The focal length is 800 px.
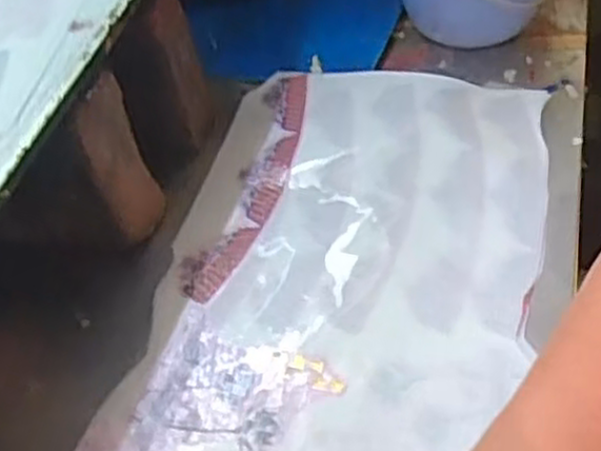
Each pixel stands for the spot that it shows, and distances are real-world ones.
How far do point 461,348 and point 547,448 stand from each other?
7.92 inches

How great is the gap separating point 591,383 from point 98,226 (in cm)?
38.0

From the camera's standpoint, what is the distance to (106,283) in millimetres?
567

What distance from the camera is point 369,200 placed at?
53.6 cm

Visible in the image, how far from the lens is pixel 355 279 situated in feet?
1.62

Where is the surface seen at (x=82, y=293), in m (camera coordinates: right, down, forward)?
(-0.136, 0.043, 0.563)

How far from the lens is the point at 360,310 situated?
480 millimetres

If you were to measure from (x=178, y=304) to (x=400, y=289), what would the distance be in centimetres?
13.4

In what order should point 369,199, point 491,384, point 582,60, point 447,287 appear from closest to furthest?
1. point 491,384
2. point 447,287
3. point 369,199
4. point 582,60

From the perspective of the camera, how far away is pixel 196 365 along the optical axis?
1.576 feet

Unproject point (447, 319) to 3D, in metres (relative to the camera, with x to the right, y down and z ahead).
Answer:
(0.087, 0.055, 0.466)

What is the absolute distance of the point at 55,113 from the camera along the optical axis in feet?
1.45

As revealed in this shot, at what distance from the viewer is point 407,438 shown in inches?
16.74

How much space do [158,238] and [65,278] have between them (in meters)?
0.06

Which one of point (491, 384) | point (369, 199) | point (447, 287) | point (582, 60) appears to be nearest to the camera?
point (491, 384)

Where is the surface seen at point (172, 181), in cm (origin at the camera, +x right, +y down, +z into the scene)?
(-8.4, -3.0, 57.7)

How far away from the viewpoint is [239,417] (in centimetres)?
45.3

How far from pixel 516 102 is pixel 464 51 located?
0.07m

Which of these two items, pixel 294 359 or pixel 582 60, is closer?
pixel 294 359

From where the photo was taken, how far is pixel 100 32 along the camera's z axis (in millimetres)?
477

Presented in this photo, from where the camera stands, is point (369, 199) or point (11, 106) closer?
point (11, 106)

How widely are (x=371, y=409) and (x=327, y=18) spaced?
0.38m

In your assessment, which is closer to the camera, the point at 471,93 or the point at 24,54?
the point at 24,54
